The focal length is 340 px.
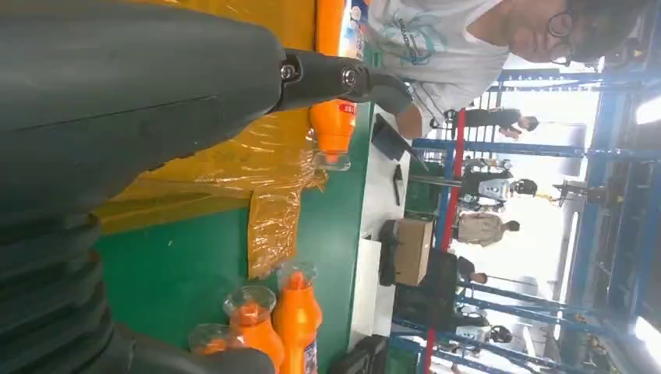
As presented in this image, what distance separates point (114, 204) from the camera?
0.262 meters

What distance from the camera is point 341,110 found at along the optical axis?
473 millimetres

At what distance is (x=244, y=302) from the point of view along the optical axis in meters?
0.374

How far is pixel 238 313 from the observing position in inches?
14.30

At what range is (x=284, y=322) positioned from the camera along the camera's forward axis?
0.448 metres

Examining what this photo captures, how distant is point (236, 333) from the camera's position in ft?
1.170

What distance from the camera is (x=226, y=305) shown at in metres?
0.379

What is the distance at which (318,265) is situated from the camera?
24.13 inches
